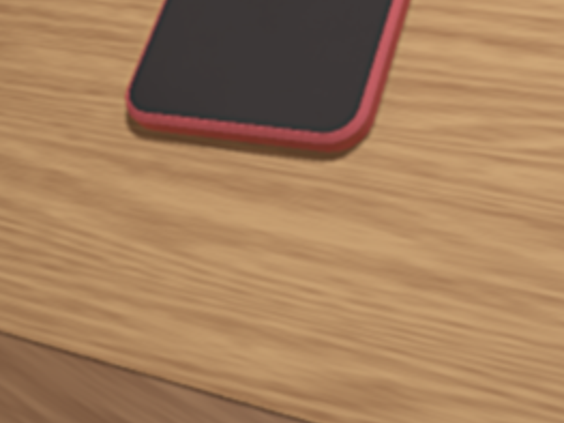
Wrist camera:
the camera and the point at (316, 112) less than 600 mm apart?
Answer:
yes
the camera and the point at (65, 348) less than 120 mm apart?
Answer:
no
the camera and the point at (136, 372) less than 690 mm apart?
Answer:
yes
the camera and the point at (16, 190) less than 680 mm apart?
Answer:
yes
